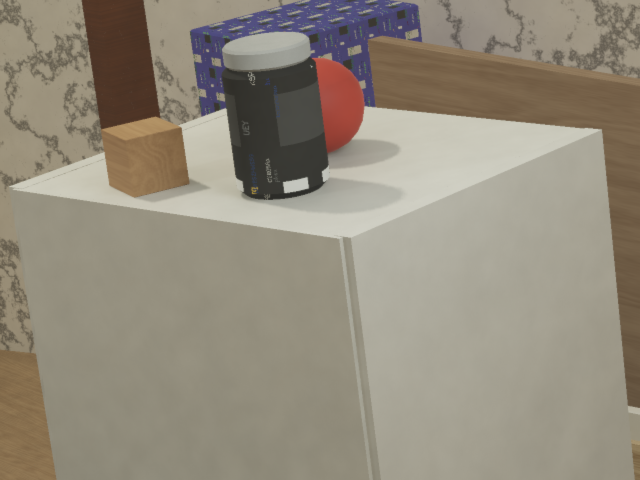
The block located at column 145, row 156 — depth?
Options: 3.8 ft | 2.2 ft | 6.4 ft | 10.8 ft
6.4 ft
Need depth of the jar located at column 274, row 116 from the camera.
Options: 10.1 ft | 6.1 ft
6.1 ft
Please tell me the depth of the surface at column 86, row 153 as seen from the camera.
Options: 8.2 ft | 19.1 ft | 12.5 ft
19.1 ft
